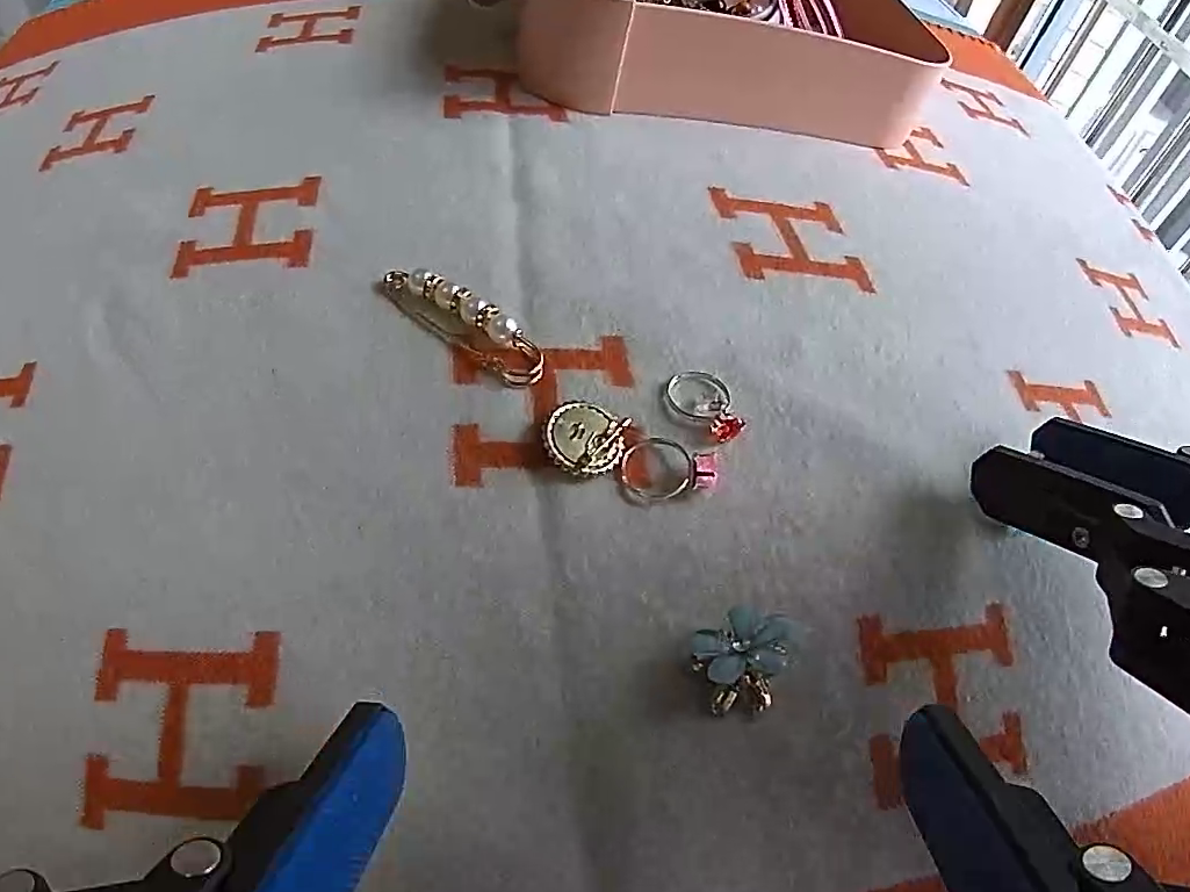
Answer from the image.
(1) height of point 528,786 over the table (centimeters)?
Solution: about 0.0 centimeters
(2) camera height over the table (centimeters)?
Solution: about 14.1 centimeters
